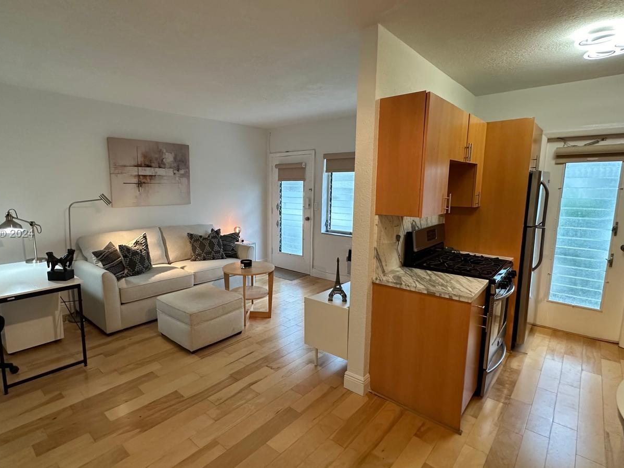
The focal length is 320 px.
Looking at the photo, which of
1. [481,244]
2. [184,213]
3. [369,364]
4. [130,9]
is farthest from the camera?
[184,213]

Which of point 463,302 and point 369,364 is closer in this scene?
point 463,302

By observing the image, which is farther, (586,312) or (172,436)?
(586,312)

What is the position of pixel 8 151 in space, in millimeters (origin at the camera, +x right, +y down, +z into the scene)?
(-3156, -859, 3090)

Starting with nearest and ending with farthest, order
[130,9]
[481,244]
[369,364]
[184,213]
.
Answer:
1. [130,9]
2. [369,364]
3. [481,244]
4. [184,213]

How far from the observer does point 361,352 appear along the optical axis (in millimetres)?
2431

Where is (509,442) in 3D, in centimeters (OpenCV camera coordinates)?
(119, 127, 210)

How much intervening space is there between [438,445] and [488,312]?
916mm

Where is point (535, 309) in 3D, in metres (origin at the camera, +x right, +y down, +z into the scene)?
(2.41, 0.83, 3.78)

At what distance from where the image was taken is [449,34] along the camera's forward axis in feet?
7.39

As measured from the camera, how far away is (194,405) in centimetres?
222

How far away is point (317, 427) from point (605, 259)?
3.22 meters

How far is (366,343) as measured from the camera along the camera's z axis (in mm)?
2431

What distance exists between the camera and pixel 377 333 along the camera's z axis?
241cm

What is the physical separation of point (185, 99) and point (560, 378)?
456cm

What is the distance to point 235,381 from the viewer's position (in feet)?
8.27

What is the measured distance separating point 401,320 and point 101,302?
285cm

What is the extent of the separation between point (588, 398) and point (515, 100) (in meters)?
2.80

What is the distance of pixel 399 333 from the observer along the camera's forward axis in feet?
7.55

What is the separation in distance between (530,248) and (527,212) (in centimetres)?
32

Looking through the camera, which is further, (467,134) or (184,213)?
(184,213)

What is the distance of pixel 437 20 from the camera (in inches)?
81.5

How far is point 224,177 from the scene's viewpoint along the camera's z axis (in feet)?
17.4
